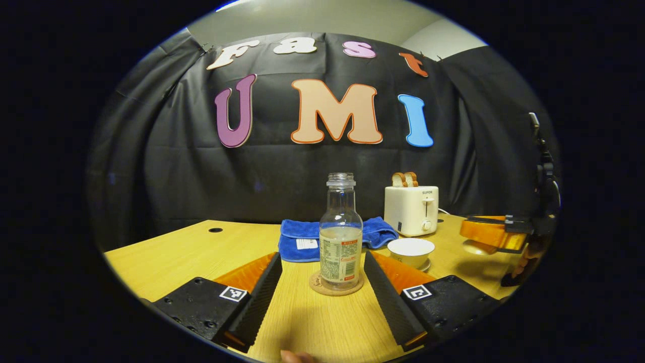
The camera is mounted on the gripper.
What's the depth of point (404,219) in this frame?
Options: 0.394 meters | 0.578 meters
0.394 meters

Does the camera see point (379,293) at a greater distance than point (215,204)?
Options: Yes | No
No

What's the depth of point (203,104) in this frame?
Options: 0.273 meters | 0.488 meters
0.488 meters

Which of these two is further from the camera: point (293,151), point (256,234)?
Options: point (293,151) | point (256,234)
point (293,151)

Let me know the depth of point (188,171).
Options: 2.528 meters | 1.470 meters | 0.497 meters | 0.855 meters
0.497 meters

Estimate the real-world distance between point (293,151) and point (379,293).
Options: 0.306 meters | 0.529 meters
0.529 meters

